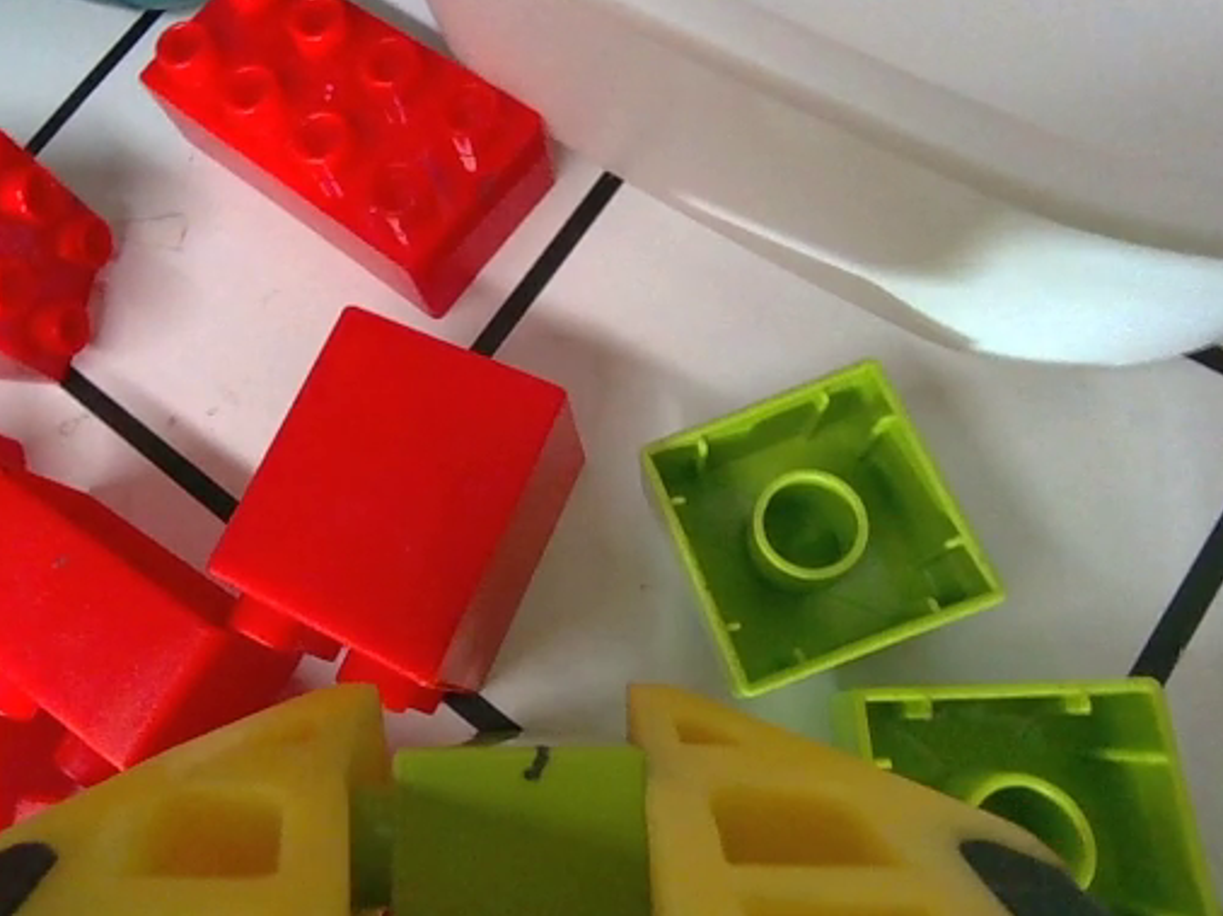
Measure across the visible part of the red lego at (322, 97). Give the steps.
Real size ~ 6.4 cm
Endpoints: (202, 10), (509, 233)
Size in pixels = sqrt((509 - 202)**2 + (233 - 10)**2) = 379 px
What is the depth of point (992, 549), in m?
0.129
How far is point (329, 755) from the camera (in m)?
0.076
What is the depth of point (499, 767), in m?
0.076
